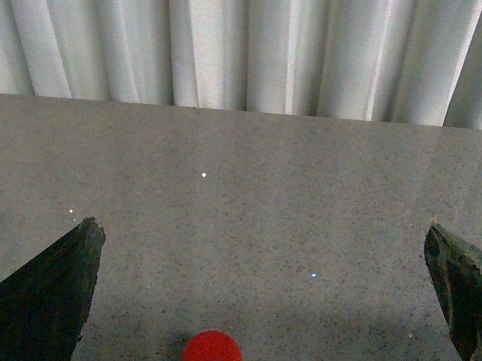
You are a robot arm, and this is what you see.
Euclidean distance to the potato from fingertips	Not in frame.
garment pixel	Not in frame.
